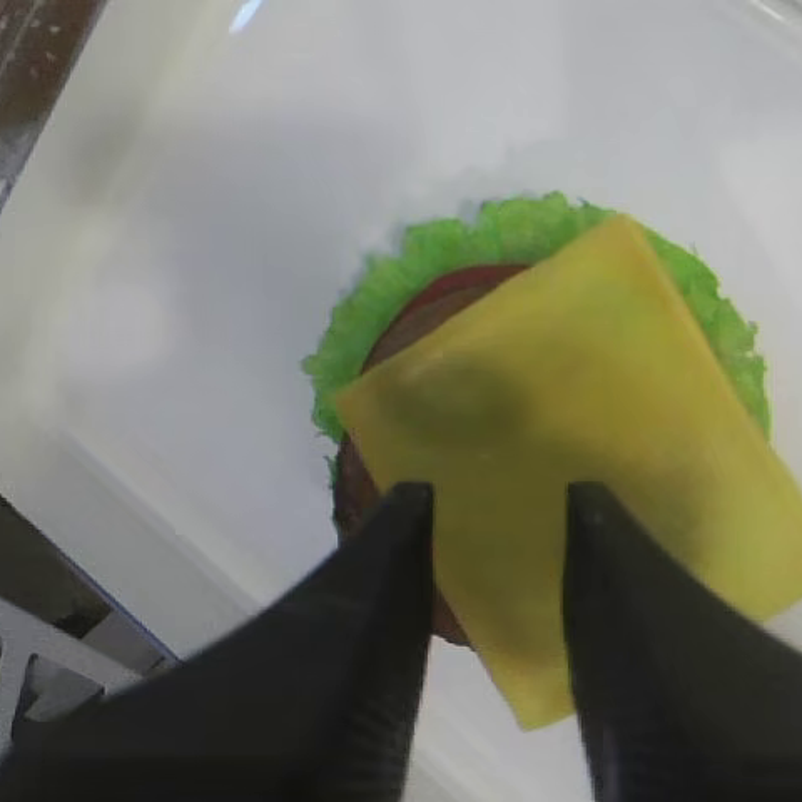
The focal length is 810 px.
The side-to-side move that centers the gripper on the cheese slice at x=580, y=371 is 1.8 cm to the right.
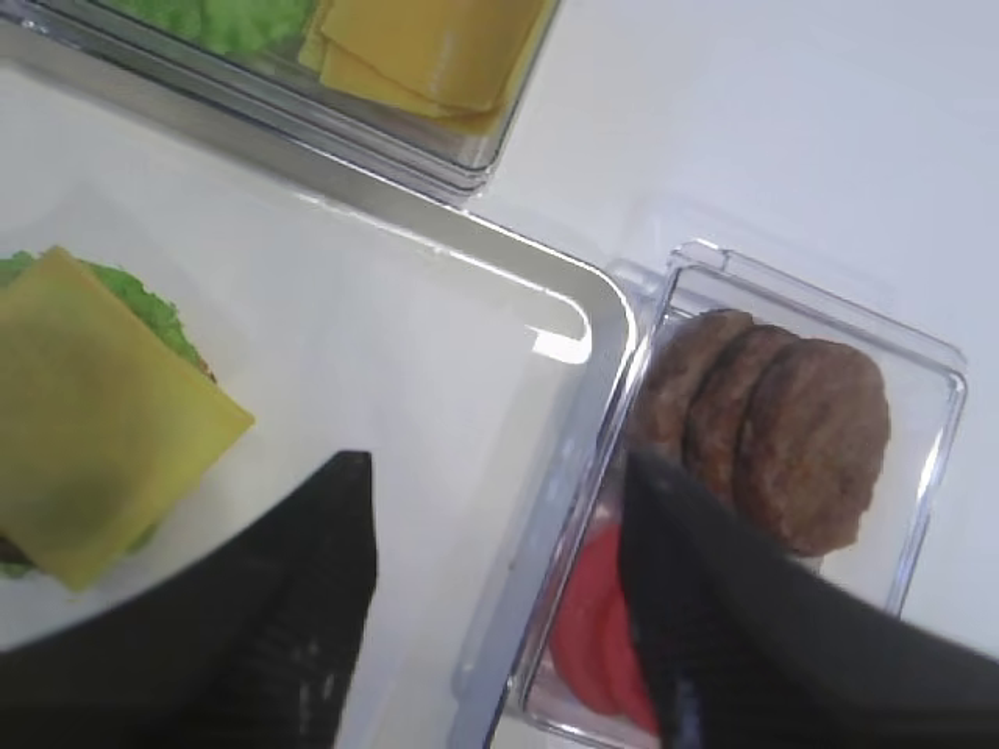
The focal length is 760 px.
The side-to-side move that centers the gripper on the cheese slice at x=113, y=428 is 13.3 cm to the left.
